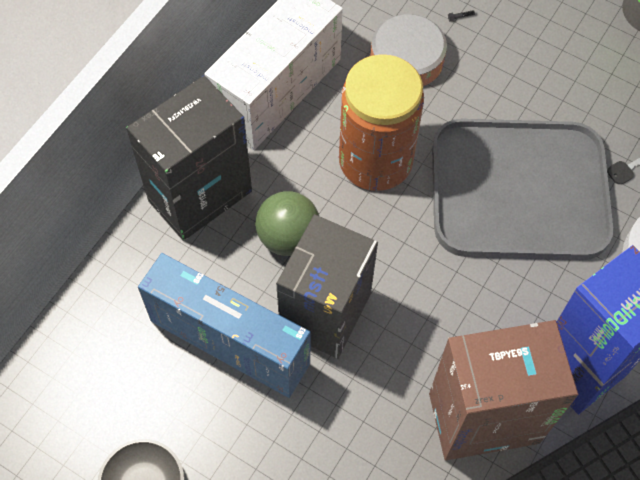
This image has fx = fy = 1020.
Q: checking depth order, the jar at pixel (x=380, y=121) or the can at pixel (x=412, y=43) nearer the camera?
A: the jar
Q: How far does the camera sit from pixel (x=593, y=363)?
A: 90.9 cm
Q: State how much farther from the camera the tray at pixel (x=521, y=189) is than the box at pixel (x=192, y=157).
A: 14.6 cm
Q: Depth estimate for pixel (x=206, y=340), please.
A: 99.0 cm
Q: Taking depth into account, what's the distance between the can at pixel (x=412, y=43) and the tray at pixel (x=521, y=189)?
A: 20.7 cm
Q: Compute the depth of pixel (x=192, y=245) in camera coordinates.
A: 108.0 cm
